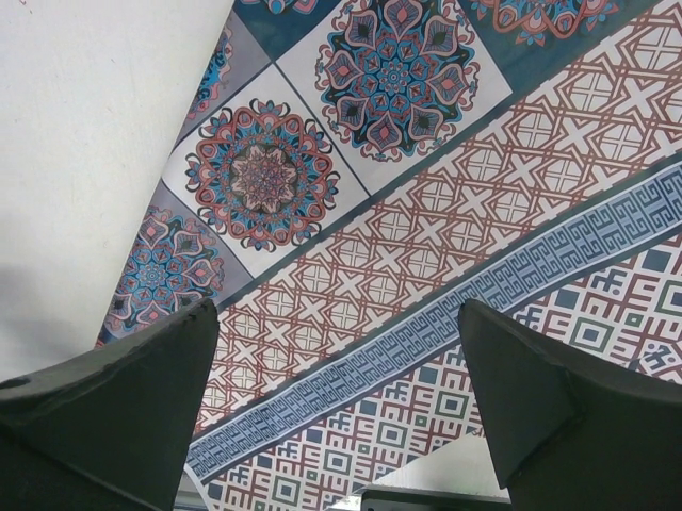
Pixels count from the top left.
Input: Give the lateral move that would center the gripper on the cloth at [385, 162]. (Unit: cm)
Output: Right: 3.0 cm.
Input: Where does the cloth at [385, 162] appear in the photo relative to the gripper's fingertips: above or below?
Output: Above.
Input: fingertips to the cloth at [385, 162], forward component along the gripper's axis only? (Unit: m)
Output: 0.151 m.
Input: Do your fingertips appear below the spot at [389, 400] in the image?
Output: No.
